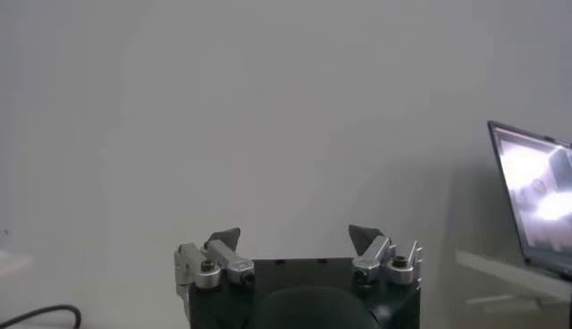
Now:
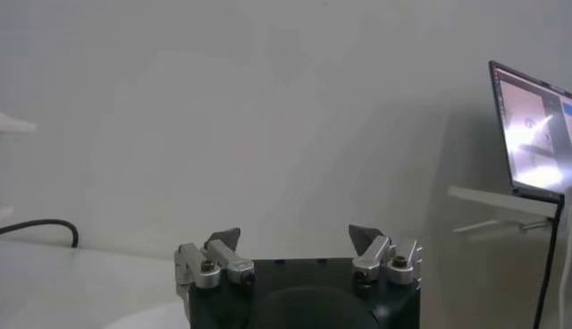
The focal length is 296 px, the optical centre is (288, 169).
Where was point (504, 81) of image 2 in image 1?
[505, 141]
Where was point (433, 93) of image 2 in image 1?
[435, 152]
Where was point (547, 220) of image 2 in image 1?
[563, 301]
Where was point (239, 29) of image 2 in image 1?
[238, 105]
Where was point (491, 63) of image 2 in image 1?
[490, 123]
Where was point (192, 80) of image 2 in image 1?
[194, 156]
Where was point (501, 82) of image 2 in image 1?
[502, 142]
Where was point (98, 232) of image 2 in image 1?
[101, 312]
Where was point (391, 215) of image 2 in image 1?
hidden
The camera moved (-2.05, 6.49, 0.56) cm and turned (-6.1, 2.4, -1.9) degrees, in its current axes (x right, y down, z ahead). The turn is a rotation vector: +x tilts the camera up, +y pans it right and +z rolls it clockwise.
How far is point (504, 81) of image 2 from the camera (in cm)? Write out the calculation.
In image 1: (505, 141)
Lens distortion: small
Corrected for the turn = (505, 141) rotated by (6.1, -2.4, 1.9) degrees = (491, 117)
Disparity in y = 117 - 81 = 36 px
Pixels from centre = 117 - 169 = -52 px
Depth = (focal length * move down - pixels from centre * move ahead) / disparity = (296 * 6.49 - (-52) * 0.56) / 36 = (1921.04 - (-29.12)) / 36 = 1950.16 / 36 = 54.2 cm
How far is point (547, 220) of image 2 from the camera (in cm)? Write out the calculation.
In image 1: (563, 301)
Lens distortion: small
Corrected for the turn = (563, 301) rotated by (6.1, -2.4, 1.9) degrees = (527, 269)
Disparity in y = 269 - 220 = 49 px
Pixels from centre = 269 - 169 = 100 px
Depth = (focal length * move down - pixels from centre * move ahead) / disparity = (296 * 6.49 - 100 * 0.56) / 49 = (1921.04 - 56) / 49 = 1865.04 / 49 = 38.1 cm
